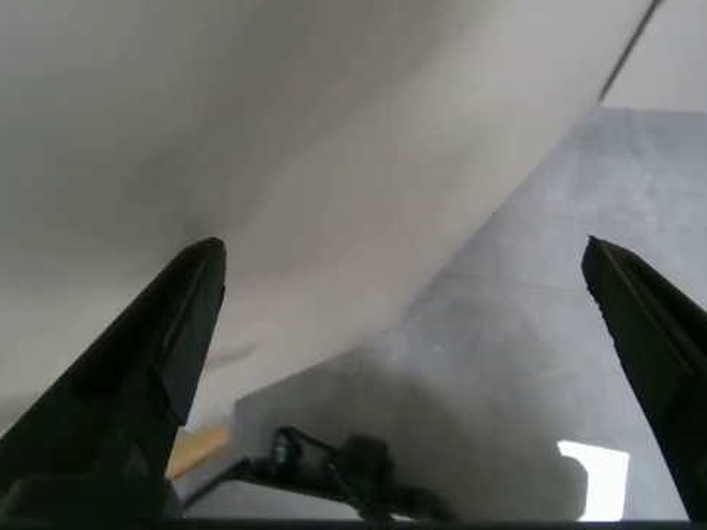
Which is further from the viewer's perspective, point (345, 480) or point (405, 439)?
point (405, 439)

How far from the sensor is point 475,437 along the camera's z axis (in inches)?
27.01

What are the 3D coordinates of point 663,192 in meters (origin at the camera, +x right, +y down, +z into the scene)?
(0.422, -0.099, 0.635)

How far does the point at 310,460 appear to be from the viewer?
1.860 ft

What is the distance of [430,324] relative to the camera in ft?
2.333

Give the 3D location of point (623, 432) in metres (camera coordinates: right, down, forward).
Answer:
(0.367, 0.227, 0.636)

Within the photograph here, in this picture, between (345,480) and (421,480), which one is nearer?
(345,480)

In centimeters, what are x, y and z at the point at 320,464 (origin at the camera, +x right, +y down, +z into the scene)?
(-3.7, 22.6, 54.7)

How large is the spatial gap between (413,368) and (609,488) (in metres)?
0.313

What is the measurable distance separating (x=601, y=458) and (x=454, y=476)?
0.672 feet

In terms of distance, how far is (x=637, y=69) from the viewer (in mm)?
462

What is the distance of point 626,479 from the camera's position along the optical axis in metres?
0.639

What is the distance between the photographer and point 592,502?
0.651 m

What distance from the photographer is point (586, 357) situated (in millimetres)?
647

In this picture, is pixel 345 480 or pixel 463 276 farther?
pixel 463 276

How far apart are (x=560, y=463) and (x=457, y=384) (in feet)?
0.573

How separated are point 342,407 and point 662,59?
59.9 cm

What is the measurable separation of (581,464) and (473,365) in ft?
0.644

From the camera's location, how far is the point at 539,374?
26.03 inches

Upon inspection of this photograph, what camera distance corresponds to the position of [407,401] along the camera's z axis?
71.4cm

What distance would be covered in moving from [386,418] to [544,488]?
24.0cm
